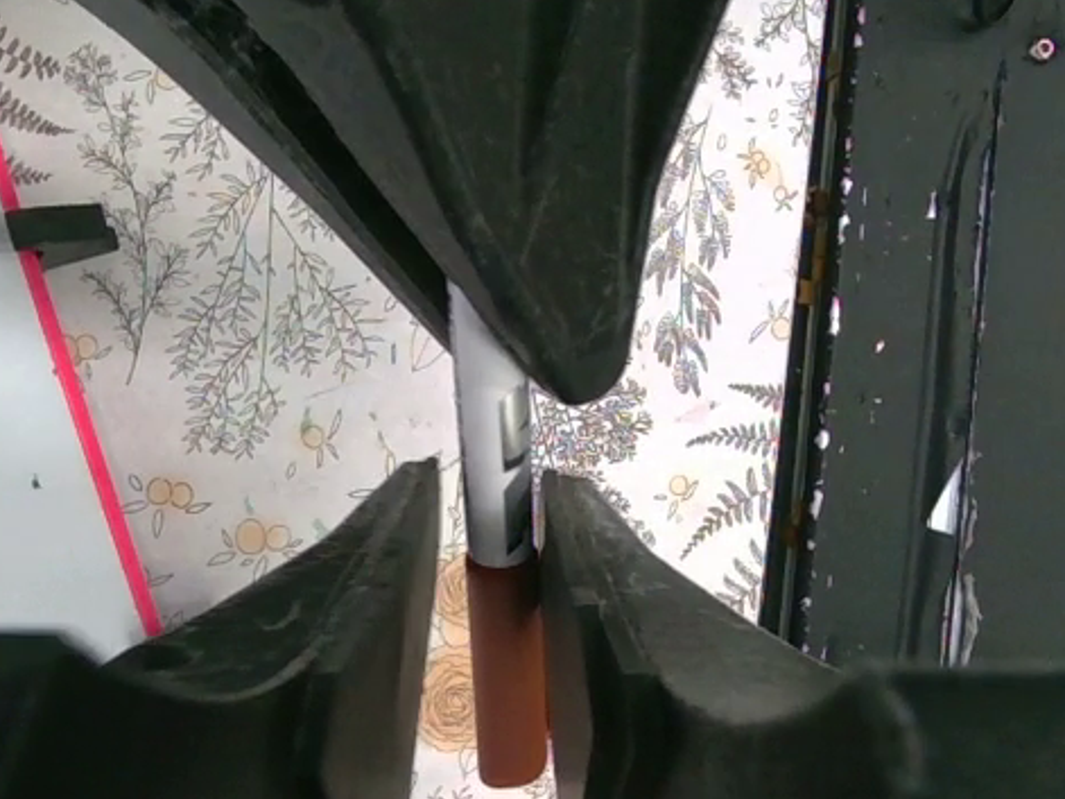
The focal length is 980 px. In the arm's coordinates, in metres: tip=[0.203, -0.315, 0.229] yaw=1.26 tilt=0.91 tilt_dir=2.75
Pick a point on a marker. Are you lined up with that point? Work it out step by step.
Marker: pixel (496, 467)
Spot straight below the gripper: (481, 497)
Offset right in the image ≈ 0.000 m
Offset up in the image ≈ 0.006 m
Image right, in the arm's axes = (cos(yaw), sin(yaw)) = (cos(1.26), sin(1.26)) = (0.306, 0.952)
Image up, in the arm's axes = (-sin(yaw), cos(yaw)) = (-0.952, 0.306)
Move = offset right · image right + offset up · image up = 0.000 · (0.306, 0.952) + 0.006 · (-0.952, 0.306) = (-0.006, 0.002) m
Goal = tip + move = (0.203, -0.315) + (-0.006, 0.002) = (0.197, -0.313) m
Length of the move = √((-0.006)² + 0.002²) = 0.006 m
Lined up (within 0.02 m)? 0.006 < 0.02, so yes
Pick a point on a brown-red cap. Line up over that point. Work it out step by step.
Brown-red cap: pixel (509, 671)
Spot straight below the gripper: (481, 497)
Offset right in the image ≈ 0.004 m
Offset up in the image ≈ -0.026 m
Image right, in the arm's axes = (cos(yaw), sin(yaw)) = (cos(1.26), sin(1.26)) = (0.306, 0.952)
Image up, in the arm's axes = (-sin(yaw), cos(yaw)) = (-0.952, 0.306)
Move = offset right · image right + offset up · image up = 0.004 · (0.306, 0.952) + (-0.026) · (-0.952, 0.306) = (0.026, -0.004) m
Goal = tip + move = (0.203, -0.315) + (0.026, -0.004) = (0.229, -0.319) m
Length of the move = √(0.026² + (-0.004)²) = 0.026 m
Lined up before moving (within 0.02 m)? 0.026 ≥ 0.02, so no
